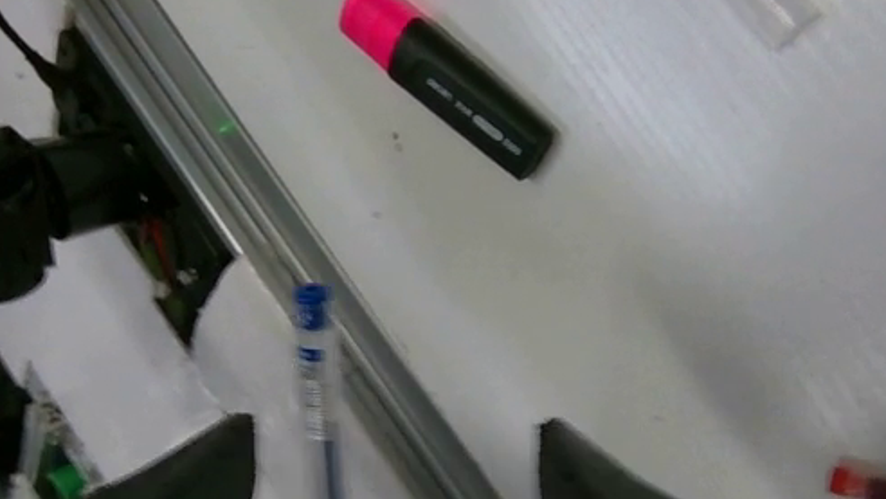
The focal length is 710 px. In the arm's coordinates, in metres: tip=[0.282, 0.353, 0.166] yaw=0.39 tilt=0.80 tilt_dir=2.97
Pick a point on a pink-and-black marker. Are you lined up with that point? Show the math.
Pink-and-black marker: pixel (420, 56)
Going straight down, the gripper lands at: (688, 248)
Gap right in the picture ≈ -0.111 m
Gap up in the picture ≈ 0.056 m
Picture right, in the arm's axes = (cos(yaw), sin(yaw)) = (cos(0.39), sin(0.39)) = (0.925, 0.380)
Picture up, in the arm's axes = (-sin(yaw), cos(yaw)) = (-0.380, 0.925)
Move = gap right * picture right + gap up * picture up = -0.111 * (0.925, 0.380) + 0.056 * (-0.380, 0.925) = (-0.124, 0.010) m
Goal = tip + move = (0.282, 0.353) + (-0.124, 0.010) = (0.158, 0.363) m
Length of the move = sqrt((-0.124)^2 + 0.010^2) = 0.124 m
Lined up (within 0.02 m)? 0.124 >= 0.02, so no
